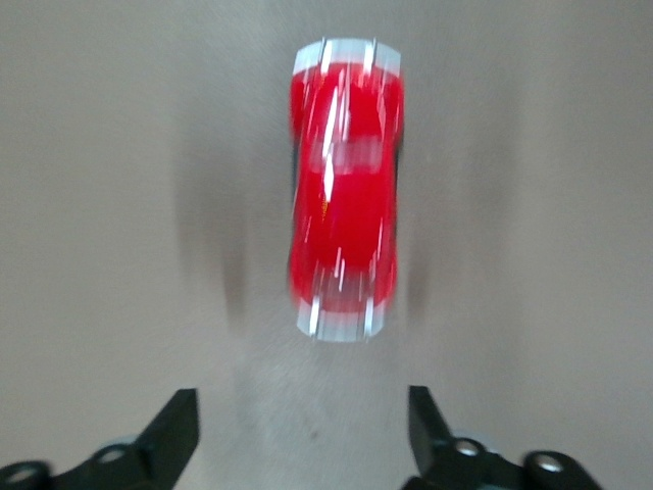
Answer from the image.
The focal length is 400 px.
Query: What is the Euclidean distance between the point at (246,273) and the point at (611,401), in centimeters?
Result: It comes to 19 centimeters.
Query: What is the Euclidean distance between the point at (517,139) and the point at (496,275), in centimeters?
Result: It comes to 6 centimeters.
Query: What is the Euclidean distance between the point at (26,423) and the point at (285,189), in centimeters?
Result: It comes to 18 centimeters.
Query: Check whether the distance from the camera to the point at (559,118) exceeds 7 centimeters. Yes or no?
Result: Yes.
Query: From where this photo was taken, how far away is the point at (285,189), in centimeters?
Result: It's 18 centimeters away.
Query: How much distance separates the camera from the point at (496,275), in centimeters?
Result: About 18 centimeters from the camera.
